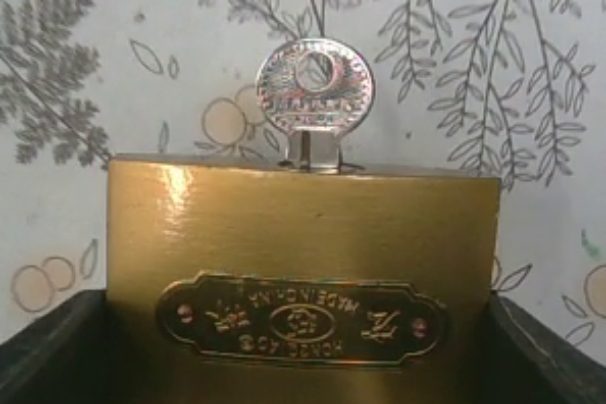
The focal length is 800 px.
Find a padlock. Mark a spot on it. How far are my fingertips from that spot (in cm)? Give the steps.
Where the fingertips would meet: pixel (296, 314), depth ≈ 14.9 cm
Padlock: pixel (300, 300), depth ≈ 13.3 cm
Forward = object depth - fingertip depth = 13.3 - 14.9 = -1.6 cm
Right of the fingertips ≈ 0.1 cm
Down from the fingertips ≈ -0.4 cm
Straight-line distance = sqrt(forward^2 + right^2 + down^2) = sqrt((-1.6)^2 + 0.1^2 + (-0.4)^2) = 1.7 cm
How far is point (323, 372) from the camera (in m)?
0.135
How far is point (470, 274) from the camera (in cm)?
13.5
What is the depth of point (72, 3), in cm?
17.2
